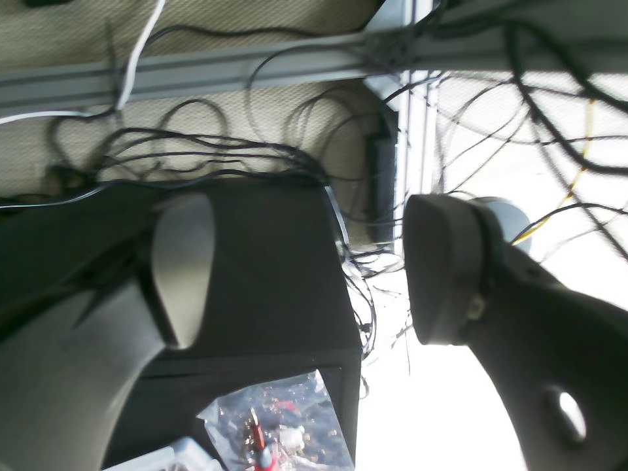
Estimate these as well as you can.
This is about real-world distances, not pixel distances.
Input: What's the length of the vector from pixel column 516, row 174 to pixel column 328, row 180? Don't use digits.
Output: Ten inches
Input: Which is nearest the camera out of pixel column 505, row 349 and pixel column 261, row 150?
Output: Pixel column 505, row 349
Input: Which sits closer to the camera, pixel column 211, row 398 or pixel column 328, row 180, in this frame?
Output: Pixel column 211, row 398
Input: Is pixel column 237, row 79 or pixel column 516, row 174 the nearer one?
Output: Pixel column 237, row 79
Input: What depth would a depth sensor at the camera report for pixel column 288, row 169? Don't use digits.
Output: Eighteen inches
